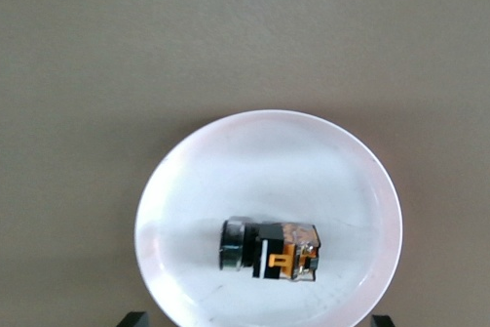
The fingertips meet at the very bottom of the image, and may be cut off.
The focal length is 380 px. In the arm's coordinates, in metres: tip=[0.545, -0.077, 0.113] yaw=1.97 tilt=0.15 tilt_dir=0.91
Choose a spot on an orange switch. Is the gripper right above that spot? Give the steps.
Orange switch: at (269, 249)
Spot straight below the gripper: (260, 248)
Error right in the image: about 0.005 m
Error up in the image: about -0.001 m
Image right, in the arm's axes = (cos(yaw), sin(yaw)) = (cos(1.97), sin(1.97)) = (-0.389, 0.921)
Image up, in the arm's axes = (-sin(yaw), cos(yaw)) = (-0.921, -0.389)
Move = error right * image right + error up * image up = 0.005 * (-0.389, 0.921) + (-0.001) * (-0.921, -0.389) = (-0.001, 0.005) m
Goal = tip + move = (0.545, -0.077) + (-0.001, 0.005) = (0.544, -0.072) m
Length of the move = sqrt((-0.001)^2 + 0.005^2) = 0.005 m
Lined up (within 0.02 m)? 0.005 < 0.02, so yes
